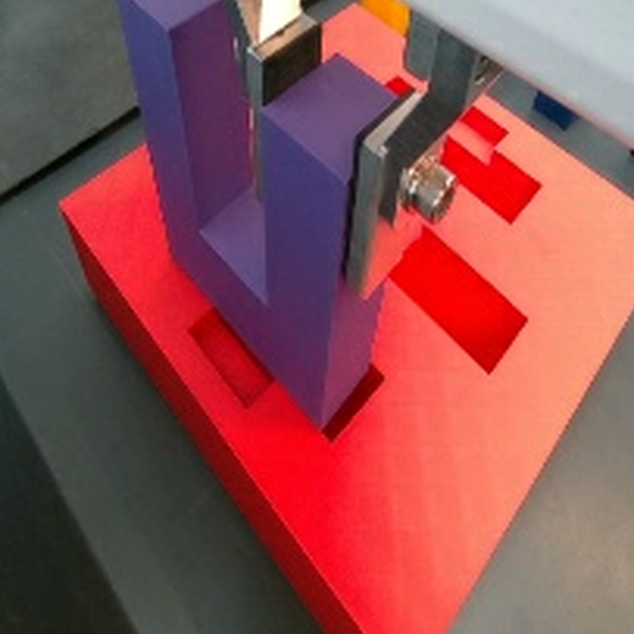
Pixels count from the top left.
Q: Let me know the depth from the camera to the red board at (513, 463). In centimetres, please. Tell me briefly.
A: Depth: 19.7 cm.
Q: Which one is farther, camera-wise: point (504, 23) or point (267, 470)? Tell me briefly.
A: I think point (267, 470).
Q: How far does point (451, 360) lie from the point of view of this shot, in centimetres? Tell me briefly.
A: The camera is 21.7 cm from point (451, 360).
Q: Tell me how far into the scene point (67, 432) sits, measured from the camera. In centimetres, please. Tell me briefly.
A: Maybe 24.6 cm.
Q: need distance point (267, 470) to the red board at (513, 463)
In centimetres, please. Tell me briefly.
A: Around 9.8 cm.
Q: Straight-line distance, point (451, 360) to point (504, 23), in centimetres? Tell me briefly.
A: Around 16.0 cm, point to point.
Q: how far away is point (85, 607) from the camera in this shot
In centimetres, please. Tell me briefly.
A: 18.7 cm or so.
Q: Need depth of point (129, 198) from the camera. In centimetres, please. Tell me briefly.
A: 24.9 cm from the camera.
